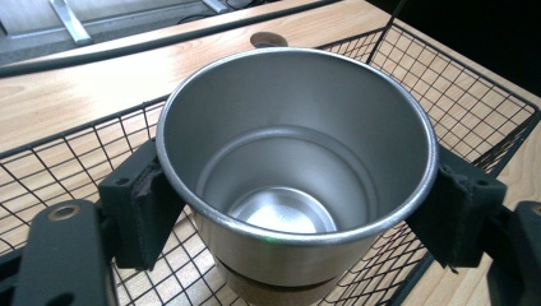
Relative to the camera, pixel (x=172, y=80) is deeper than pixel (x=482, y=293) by 9.7 cm.
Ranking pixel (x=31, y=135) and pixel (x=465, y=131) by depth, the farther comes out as pixel (x=465, y=131).
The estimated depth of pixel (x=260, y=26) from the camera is 38.3 cm.
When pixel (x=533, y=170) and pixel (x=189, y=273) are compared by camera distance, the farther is pixel (x=533, y=170).
